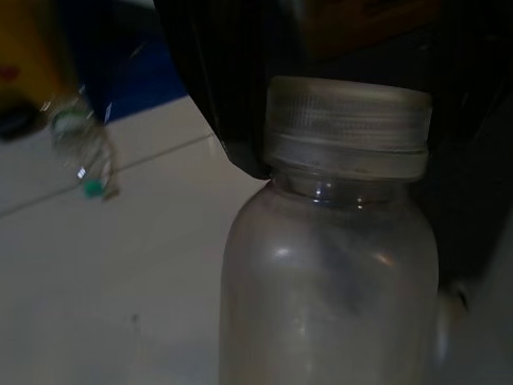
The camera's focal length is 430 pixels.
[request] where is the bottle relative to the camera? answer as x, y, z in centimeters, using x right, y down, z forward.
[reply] (0.8, -0.9, 8.2)
